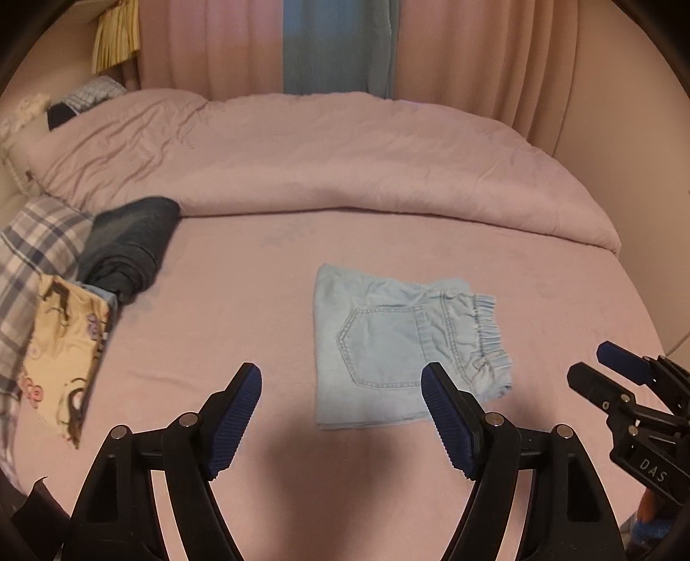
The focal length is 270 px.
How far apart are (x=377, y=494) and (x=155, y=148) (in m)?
0.947

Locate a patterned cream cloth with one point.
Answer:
[65,345]

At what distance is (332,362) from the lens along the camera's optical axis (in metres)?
0.307

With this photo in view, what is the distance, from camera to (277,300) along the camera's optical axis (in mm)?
378

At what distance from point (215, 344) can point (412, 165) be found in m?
0.497

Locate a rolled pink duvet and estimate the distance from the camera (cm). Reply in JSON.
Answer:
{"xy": [345, 164], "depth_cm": 49.0}

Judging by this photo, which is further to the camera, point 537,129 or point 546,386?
point 537,129

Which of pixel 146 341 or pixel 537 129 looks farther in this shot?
pixel 537 129

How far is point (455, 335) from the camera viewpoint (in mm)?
336

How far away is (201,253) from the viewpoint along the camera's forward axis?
43.3cm

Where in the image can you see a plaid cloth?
(39,242)

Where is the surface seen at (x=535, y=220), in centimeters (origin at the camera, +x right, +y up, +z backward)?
(46.7, 17.5, -50.3)

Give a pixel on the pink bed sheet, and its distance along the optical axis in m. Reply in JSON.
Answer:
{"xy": [242, 302], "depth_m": 0.375}

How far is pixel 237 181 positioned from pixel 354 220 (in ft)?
0.828

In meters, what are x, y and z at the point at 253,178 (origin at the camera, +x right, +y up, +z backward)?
(-0.179, 0.228, -0.475)

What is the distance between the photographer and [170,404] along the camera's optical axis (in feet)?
0.886

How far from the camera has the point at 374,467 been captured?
24.0 centimetres

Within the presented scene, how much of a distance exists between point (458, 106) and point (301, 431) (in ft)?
4.409

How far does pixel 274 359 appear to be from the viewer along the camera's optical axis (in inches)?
12.60

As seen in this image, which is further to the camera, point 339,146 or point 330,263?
point 339,146

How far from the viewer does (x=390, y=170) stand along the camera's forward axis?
492 mm
